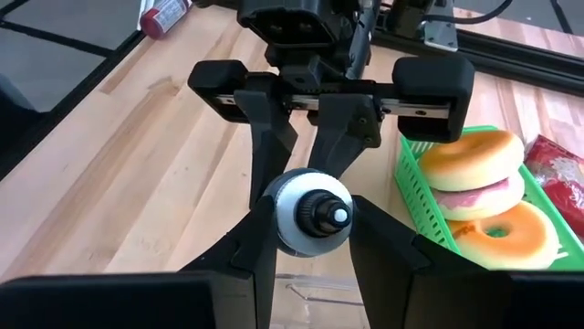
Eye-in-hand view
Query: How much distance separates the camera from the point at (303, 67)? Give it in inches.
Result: 7.3 in, roughly.
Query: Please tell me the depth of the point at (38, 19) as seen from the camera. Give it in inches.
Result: 66.5 in.
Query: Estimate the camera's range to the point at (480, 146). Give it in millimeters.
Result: The point at (480, 146) sits about 254 mm away.
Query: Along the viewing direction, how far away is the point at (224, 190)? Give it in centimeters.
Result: Estimated at 30.2 cm.
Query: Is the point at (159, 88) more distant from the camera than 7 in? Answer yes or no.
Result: Yes.
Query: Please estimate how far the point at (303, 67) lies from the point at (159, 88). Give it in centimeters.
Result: About 25.5 cm apart.
